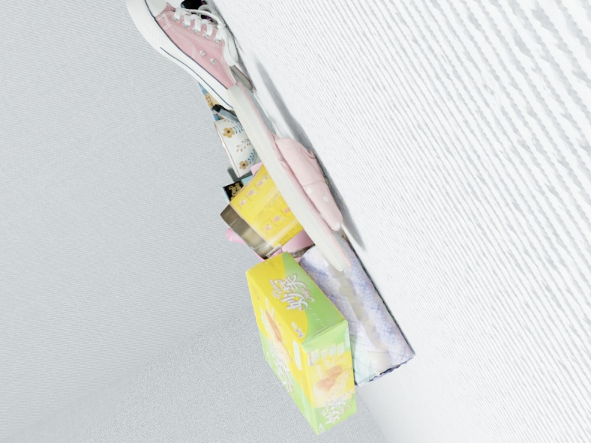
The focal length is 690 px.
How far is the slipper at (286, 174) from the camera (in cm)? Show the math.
Edge pixels: (231, 86), (341, 271)
Real size parallel to the image plane: about 26.7 cm
Size in pixels = sqrt((341 - 231)^2 + (271 - 86)^2) = 215 px
Distance from the camera = focal length * real size / size in pixels = 690 * 26.7 / 215 = 85.7 cm
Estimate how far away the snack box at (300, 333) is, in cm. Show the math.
Edge pixels: (258, 264), (353, 414)
Real size parallel to the image plane: about 24.6 cm
Size in pixels = sqrt((353 - 258)^2 + (414 - 264)^2) = 178 px
Distance from the camera = focal length * real size / size in pixels = 690 * 24.6 / 178 = 95.4 cm
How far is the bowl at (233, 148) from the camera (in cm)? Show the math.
Edge pixels: (225, 119), (247, 173)
Real size parallel to the image plane: about 11.1 cm
Size in pixels = sqrt((247 - 225)^2 + (173 - 119)^2) = 58 px
Distance from the camera = focal length * real size / size in pixels = 690 * 11.1 / 58 = 132.1 cm
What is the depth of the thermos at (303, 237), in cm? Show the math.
Edge pixels: (251, 168), (305, 250)
Real size parallel to the image plane: about 15.4 cm
Size in pixels = sqrt((305 - 251)^2 + (250 - 168)^2) = 98 px
Distance from the camera = focal length * real size / size in pixels = 690 * 15.4 / 98 = 108.4 cm
